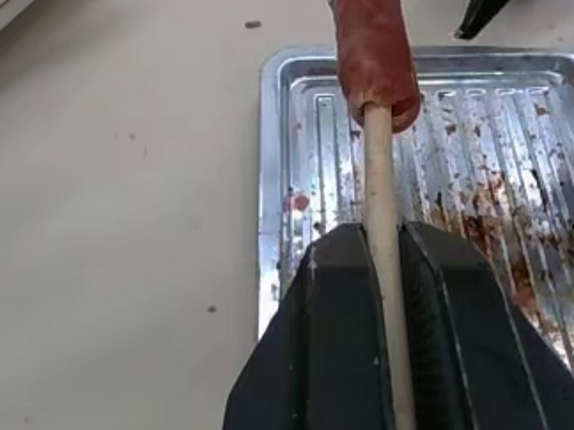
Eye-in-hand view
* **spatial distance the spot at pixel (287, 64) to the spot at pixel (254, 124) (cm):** 3.0
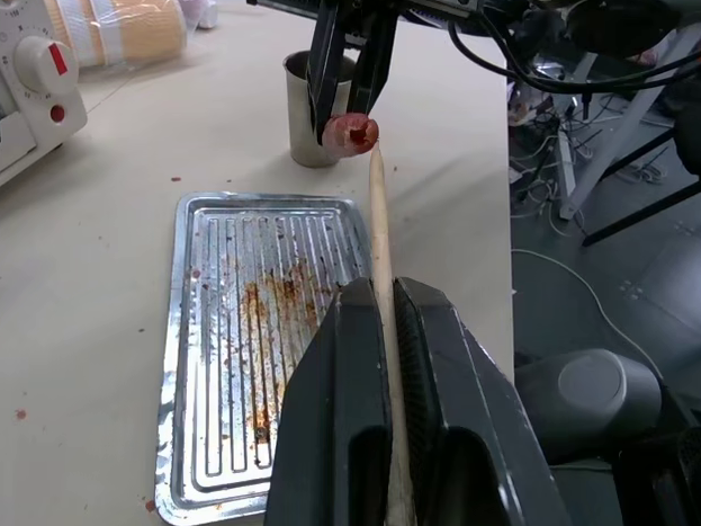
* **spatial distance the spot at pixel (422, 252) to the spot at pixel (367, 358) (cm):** 27.4
